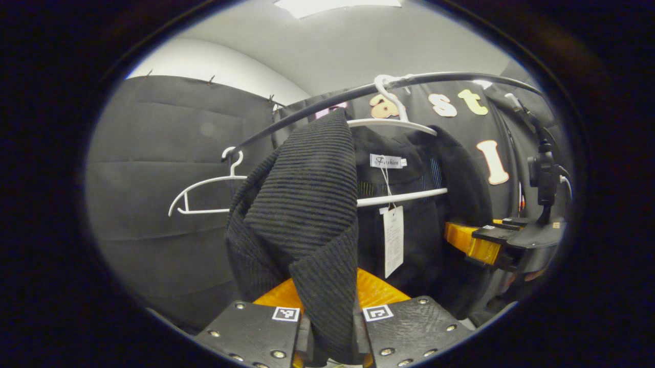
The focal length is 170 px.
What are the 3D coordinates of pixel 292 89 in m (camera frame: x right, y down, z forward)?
(-0.580, -1.904, 2.315)

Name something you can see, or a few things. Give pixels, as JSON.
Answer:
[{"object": "white plastic hanger", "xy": [394, 123]}, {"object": "rail", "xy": [450, 76]}]

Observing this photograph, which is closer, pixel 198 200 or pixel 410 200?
pixel 410 200

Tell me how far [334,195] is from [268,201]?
4.0 cm

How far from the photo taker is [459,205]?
5.95 inches

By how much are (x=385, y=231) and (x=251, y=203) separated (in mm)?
138

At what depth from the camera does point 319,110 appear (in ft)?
0.84

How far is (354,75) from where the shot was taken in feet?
7.25

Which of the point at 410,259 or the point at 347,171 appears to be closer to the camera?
the point at 347,171

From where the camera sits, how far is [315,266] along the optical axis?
3.01 inches

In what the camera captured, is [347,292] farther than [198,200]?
No

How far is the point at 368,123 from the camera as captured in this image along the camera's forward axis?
0.17 metres

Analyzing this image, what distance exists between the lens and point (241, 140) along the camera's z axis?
100.2 centimetres

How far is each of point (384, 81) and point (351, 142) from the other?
168 mm

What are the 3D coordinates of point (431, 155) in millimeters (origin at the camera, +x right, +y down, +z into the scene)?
(148, -50, 195)

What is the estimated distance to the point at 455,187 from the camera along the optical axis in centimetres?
15.9

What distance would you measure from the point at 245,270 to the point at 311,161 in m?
0.12

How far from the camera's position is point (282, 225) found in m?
0.09
